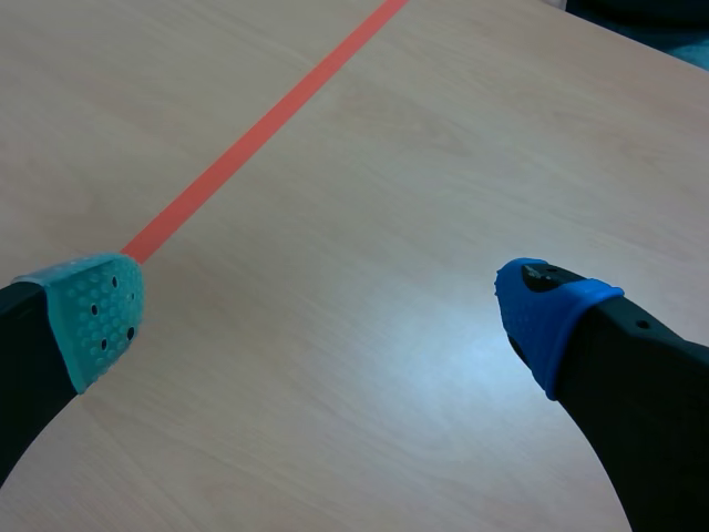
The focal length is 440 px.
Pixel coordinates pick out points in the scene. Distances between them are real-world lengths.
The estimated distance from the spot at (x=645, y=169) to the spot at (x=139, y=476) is 491 mm.
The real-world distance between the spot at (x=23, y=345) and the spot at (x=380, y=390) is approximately 241 mm.
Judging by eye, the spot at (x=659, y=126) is 448 mm from the camera.
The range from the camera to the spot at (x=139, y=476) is 253 mm.
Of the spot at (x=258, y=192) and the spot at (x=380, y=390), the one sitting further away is the spot at (x=258, y=192).
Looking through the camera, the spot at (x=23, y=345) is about 74 mm away.
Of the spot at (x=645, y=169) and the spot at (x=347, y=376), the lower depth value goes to the spot at (x=347, y=376).
